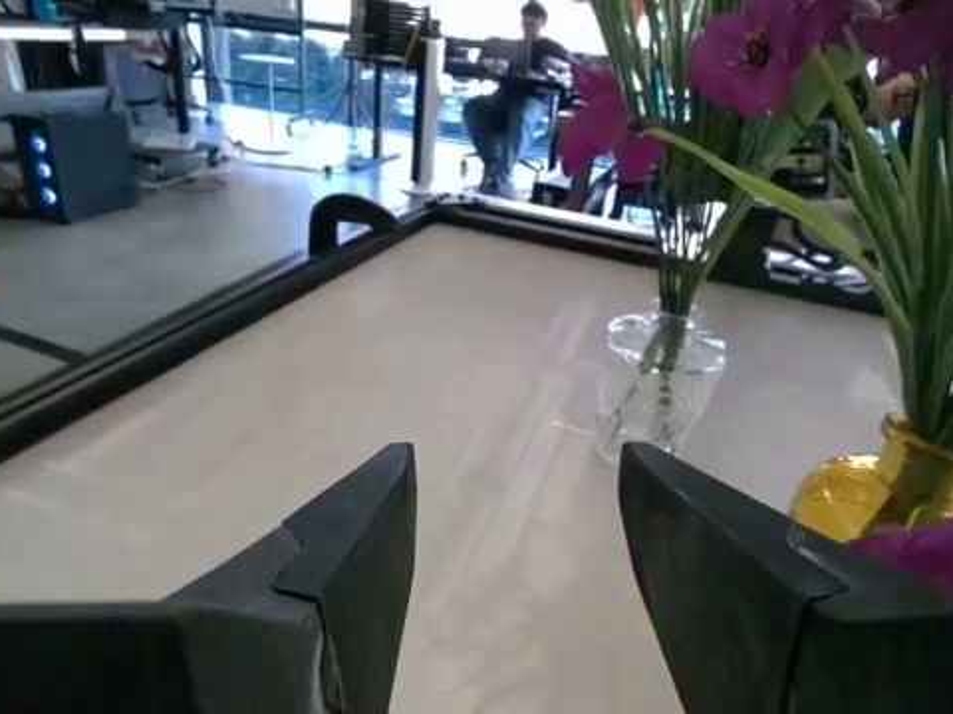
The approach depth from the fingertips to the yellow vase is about 3.6 in.
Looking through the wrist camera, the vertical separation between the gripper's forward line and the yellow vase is 2.3 in down.
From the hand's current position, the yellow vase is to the right.
